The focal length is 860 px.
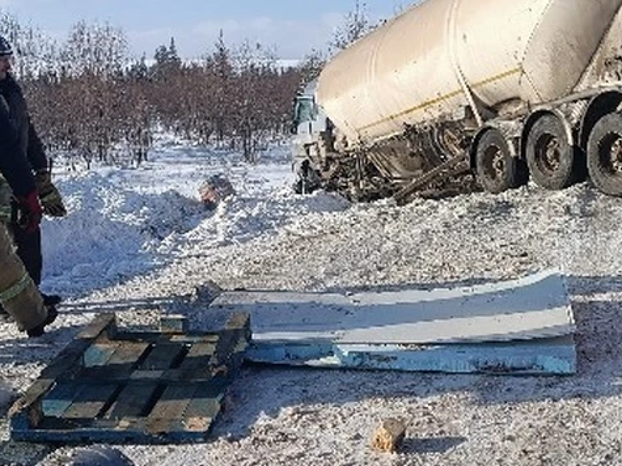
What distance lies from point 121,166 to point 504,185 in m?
15.1

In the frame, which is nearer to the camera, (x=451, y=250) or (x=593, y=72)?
(x=451, y=250)

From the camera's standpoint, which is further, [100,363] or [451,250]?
[451,250]

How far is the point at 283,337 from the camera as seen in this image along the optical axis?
4.81 m

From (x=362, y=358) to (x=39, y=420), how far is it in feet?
5.14

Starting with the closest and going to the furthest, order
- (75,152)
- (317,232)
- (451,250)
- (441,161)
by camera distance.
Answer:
(451,250) < (317,232) < (441,161) < (75,152)

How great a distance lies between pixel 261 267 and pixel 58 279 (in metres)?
1.70

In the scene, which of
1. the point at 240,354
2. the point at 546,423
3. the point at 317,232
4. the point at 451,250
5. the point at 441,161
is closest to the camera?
the point at 546,423

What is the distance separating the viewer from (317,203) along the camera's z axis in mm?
11591

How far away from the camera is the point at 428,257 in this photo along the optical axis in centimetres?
716

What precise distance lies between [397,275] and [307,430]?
299 cm

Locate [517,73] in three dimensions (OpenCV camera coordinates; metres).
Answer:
(2.45, -1.88, 10.07)

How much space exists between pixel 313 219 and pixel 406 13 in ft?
15.9

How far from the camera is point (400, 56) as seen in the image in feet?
40.8

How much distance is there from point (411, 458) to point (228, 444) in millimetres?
801

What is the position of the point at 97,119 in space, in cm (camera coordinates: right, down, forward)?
(-648, -346, 2727)

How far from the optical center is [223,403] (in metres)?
4.07

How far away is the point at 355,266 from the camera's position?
23.3ft

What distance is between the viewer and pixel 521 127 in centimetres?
1037

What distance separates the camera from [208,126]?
3375cm

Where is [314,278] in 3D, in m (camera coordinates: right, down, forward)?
(0.04, 0.36, 6.84)

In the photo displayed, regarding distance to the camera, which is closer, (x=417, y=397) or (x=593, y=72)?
(x=417, y=397)

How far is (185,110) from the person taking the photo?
114ft
